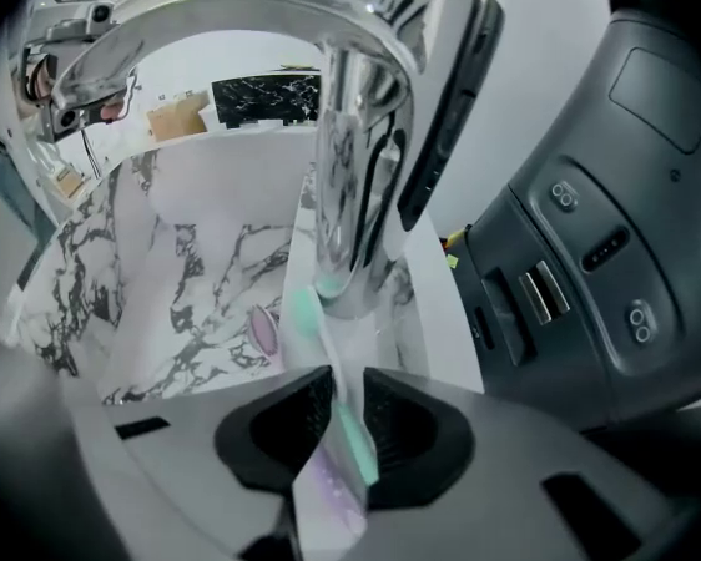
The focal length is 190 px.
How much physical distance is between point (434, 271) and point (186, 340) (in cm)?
30.9

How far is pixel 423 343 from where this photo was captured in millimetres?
94

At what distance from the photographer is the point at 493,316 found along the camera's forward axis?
1.172 feet

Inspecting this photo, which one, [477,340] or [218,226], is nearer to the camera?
[218,226]

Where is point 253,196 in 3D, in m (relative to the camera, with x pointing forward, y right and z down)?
(0.272, -0.157, -0.137)

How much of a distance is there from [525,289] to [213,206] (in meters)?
0.593

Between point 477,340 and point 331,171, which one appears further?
point 477,340

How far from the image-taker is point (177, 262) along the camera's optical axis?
25.7 centimetres

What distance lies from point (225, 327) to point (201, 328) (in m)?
0.037

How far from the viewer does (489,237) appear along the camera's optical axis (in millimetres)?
378

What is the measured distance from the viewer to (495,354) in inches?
13.12

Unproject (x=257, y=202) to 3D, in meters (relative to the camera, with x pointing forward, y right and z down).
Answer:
(0.284, -0.156, -0.130)

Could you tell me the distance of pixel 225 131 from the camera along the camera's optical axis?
18.7 cm

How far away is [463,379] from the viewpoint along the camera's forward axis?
0.278 feet

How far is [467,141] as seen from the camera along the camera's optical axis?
15.04 inches

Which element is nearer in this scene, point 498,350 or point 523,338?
point 523,338

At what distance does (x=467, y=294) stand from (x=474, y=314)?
0.056 m
